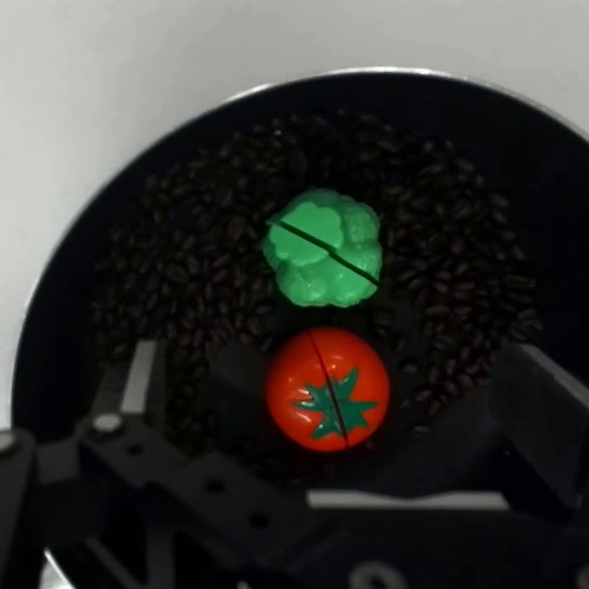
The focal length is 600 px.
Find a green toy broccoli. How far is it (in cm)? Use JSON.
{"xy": [321, 246], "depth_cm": 23.7}
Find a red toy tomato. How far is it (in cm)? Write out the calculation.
Pixel: (328, 375)
Opposite edges: (283, 345), (371, 434)
Size in pixels = √((371 − 283)² + (434 − 345)²) = 125 px
Physical size ≈ 5.8 cm
Distance = focal length × physical size / size in pixels = 600 × 5.8 / 125 = 27.8 cm
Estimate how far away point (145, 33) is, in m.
0.277
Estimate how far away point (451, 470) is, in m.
0.315
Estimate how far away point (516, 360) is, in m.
0.150
